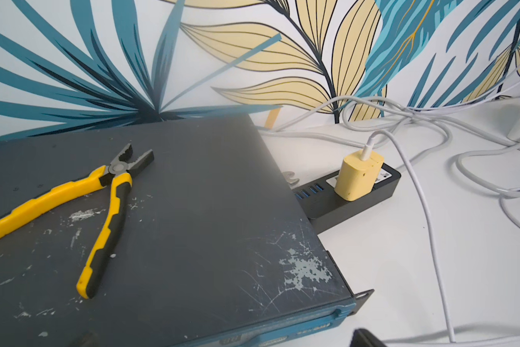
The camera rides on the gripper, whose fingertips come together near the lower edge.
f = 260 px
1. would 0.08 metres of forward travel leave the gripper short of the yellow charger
Yes
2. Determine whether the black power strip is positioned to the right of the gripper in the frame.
Yes
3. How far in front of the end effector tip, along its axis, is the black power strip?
0.189 metres
